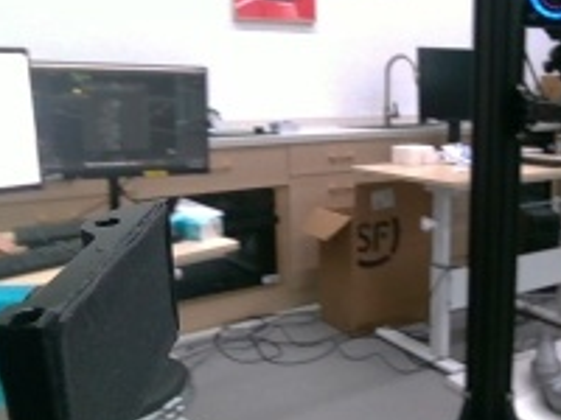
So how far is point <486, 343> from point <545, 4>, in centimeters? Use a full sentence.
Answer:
The Euclidean distance from point <486, 343> to point <545, 4> measures 69 cm.
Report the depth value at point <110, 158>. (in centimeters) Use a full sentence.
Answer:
The estimated depth of point <110, 158> from the camera is 178 cm.
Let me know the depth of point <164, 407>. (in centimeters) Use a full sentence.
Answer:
The z-distance from the camera to point <164, 407> is 111 cm.
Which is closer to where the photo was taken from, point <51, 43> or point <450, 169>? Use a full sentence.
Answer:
Weighing point <51, 43> against point <450, 169> for camera distance, the nearer is point <450, 169>.
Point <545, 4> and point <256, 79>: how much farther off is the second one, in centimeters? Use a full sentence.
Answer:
With point <545, 4> set to zero depth, point <256, 79> sits at 231 cm.
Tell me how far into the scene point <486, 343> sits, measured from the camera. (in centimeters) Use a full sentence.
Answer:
The depth of point <486, 343> is 126 cm.
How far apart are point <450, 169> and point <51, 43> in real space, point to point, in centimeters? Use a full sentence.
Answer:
The real-world distance between point <450, 169> and point <51, 43> is approximately 184 cm.
